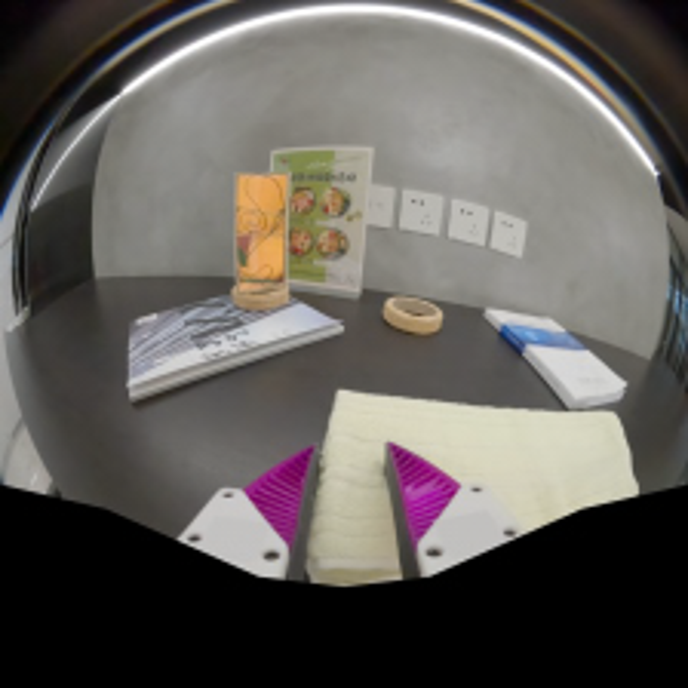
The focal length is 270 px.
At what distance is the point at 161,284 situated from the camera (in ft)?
1.898

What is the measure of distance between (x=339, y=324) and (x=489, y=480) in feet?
0.959

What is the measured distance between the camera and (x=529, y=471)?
161 millimetres

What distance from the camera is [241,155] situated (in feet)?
1.579

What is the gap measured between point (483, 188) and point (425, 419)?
0.503m

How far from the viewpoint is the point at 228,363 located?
11.59 inches

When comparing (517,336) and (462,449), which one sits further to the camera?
(517,336)

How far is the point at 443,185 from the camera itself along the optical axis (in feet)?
1.508

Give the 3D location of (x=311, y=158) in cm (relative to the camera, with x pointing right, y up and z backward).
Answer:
(-6.4, 36.1, -43.1)

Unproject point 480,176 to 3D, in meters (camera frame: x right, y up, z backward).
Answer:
(0.289, 0.353, -0.432)

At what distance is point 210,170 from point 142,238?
1.067 feet

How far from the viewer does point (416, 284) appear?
56.4cm

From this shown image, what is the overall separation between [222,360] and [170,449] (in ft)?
0.442

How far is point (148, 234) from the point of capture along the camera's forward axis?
59.8 cm

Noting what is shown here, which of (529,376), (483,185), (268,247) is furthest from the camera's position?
(483,185)

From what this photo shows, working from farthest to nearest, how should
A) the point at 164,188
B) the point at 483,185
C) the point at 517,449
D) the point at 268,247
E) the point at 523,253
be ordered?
1. the point at 164,188
2. the point at 523,253
3. the point at 483,185
4. the point at 268,247
5. the point at 517,449

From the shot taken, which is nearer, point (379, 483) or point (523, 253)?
point (379, 483)

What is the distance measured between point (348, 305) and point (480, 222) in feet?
1.108

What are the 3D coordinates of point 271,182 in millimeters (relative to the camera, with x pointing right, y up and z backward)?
(-110, 244, -346)

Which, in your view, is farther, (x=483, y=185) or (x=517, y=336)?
(x=483, y=185)

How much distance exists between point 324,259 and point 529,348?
418 millimetres

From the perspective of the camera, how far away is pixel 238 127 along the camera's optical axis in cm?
44.5

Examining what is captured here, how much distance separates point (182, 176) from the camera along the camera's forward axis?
512 millimetres
